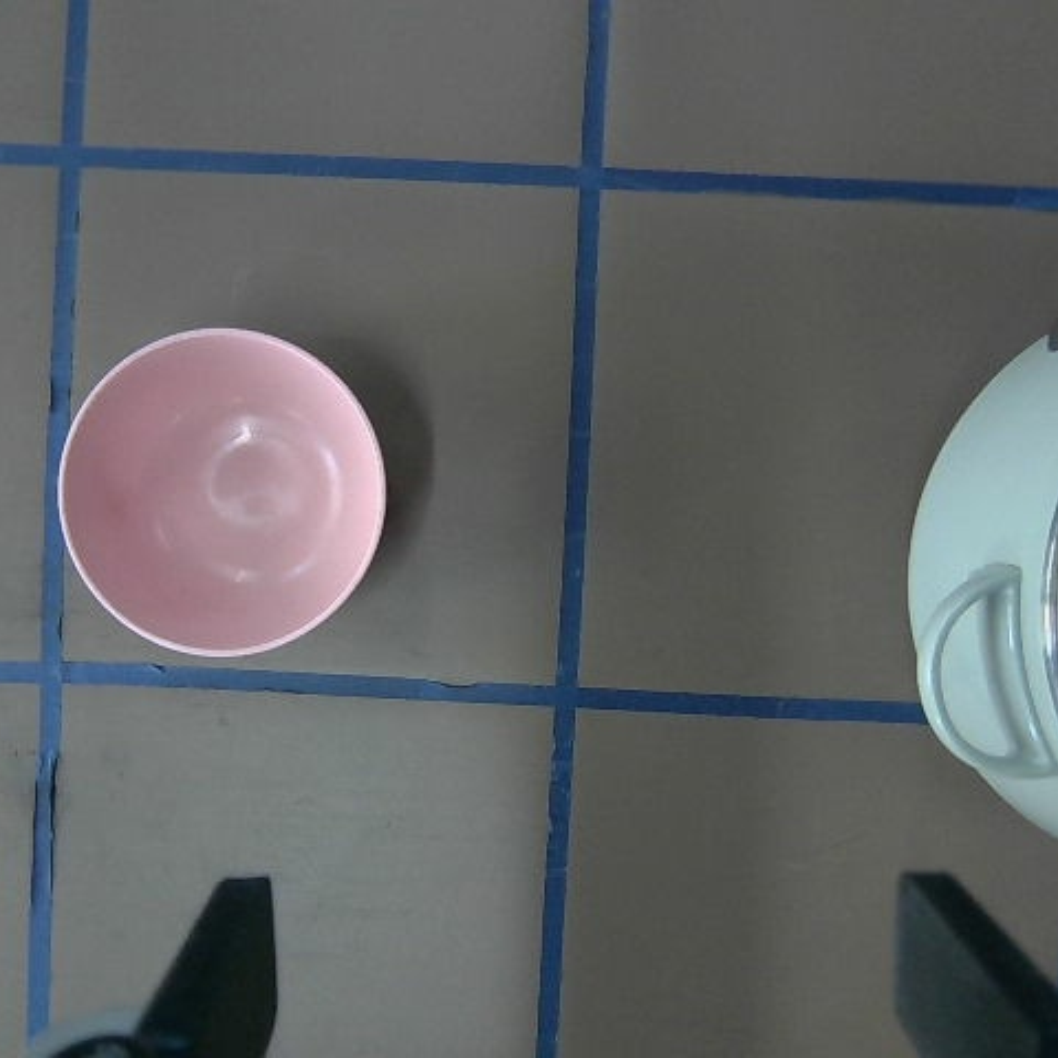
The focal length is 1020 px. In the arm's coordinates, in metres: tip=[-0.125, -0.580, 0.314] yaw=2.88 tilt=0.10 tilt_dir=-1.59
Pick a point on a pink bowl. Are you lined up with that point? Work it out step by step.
Pink bowl: pixel (221, 479)
Where the gripper would land: (543, 649)
Gap right in the image ≈ -0.147 m
Gap up in the image ≈ 0.081 m
Image right, in the arm's axes = (cos(yaw), sin(yaw)) = (cos(2.88), sin(2.88)) = (-0.966, 0.259)
Image up, in the arm's axes = (-sin(yaw), cos(yaw)) = (-0.259, -0.966)
Move = gap right * image right + gap up * image up = -0.147 * (-0.966, 0.259) + 0.081 * (-0.259, -0.966) = (0.121, -0.116) m
New position = tip + move = (-0.125, -0.580) + (0.121, -0.116) = (-0.004, -0.696) m
Length of the move = sqrt(0.121^2 + (-0.116)^2) = 0.168 m
Lined up (within 0.02 m)? 0.168 >= 0.02, so no
